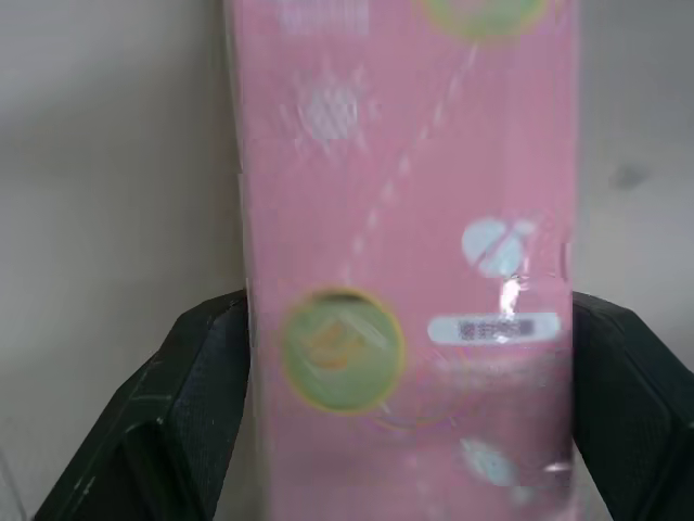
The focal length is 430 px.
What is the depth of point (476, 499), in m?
0.078
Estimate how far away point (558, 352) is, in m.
0.076
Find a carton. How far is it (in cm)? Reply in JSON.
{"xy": [401, 162], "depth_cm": 7.2}
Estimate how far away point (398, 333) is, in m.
0.075
